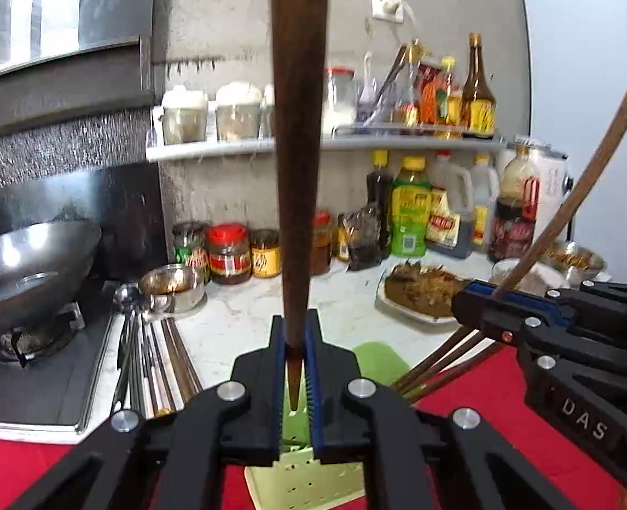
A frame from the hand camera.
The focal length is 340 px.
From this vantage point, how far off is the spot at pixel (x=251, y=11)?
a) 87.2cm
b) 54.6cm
b
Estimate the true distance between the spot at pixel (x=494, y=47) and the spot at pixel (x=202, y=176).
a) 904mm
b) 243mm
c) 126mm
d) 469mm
a
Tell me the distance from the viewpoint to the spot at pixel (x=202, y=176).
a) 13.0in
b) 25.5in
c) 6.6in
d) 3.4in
b
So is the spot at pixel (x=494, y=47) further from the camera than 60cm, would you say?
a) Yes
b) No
a
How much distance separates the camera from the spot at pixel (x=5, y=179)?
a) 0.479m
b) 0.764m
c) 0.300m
a
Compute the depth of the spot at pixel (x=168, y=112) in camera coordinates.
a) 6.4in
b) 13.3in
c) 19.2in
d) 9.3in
c
